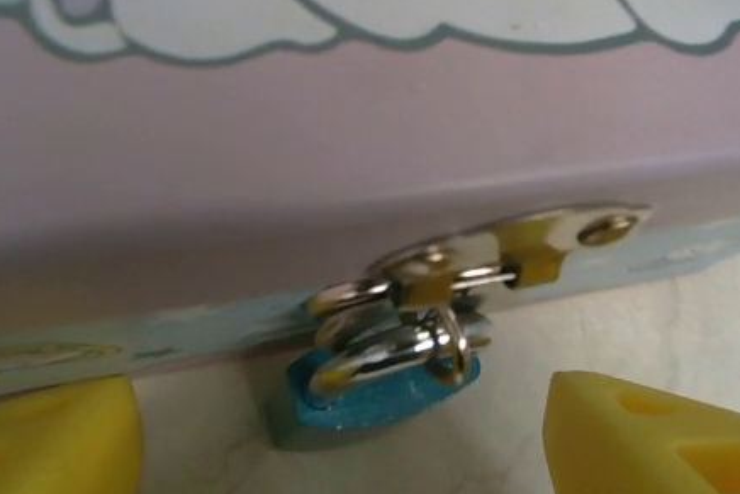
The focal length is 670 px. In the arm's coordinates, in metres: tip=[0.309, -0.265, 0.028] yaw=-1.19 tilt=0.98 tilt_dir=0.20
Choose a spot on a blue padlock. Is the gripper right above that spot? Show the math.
Blue padlock: pixel (372, 396)
Where the gripper would land: (340, 408)
Offset right in the picture ≈ 0.001 m
Offset up in the picture ≈ 0.000 m
Picture right, in the arm's axes = (cos(yaw), sin(yaw)) = (cos(-1.19), sin(-1.19)) = (0.372, -0.928)
Picture up, in the arm's axes = (-sin(yaw), cos(yaw)) = (0.928, 0.372)
Move = offset right * picture right + offset up * picture up = 0.001 * (0.372, -0.928) + 0.000 * (0.928, 0.372) = (0.000, -0.001) m
New position = tip + move = (0.309, -0.265) + (0.000, -0.001) = (0.309, -0.266) m
Length of the move = sqrt(0.000^2 + (-0.001)^2) = 0.001 m
Lined up (within 0.02 m)? 0.001 < 0.02, so yes
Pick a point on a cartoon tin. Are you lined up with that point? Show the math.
Cartoon tin: pixel (311, 155)
Where the gripper would land: (340, 408)
Offset right in the picture ≈ -0.016 m
Offset up in the picture ≈ 0.011 m
Picture right, in the arm's axes = (cos(yaw), sin(yaw)) = (cos(-1.19), sin(-1.19)) = (0.372, -0.928)
Picture up, in the arm's axes = (-sin(yaw), cos(yaw)) = (0.928, 0.372)
Move = offset right * picture right + offset up * picture up = -0.016 * (0.372, -0.928) + 0.011 * (0.928, 0.372) = (0.004, 0.019) m
New position = tip + move = (0.309, -0.265) + (0.004, 0.019) = (0.313, -0.246) m
Length of the move = sqrt(0.004^2 + 0.019^2) = 0.019 m
Lined up (within 0.02 m)? 0.019 < 0.02, so yes
